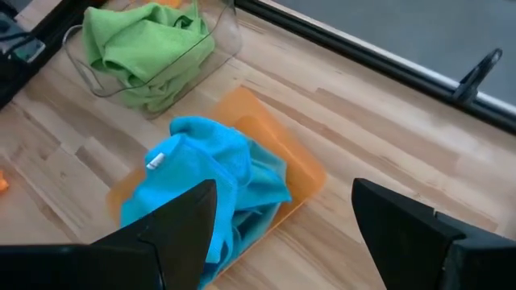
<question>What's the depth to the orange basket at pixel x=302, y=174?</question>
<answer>393 millimeters</answer>
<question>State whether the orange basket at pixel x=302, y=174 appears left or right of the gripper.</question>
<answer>right</answer>
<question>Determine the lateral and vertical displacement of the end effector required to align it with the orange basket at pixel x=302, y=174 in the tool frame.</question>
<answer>49 millimeters right, then 123 millimeters down</answer>
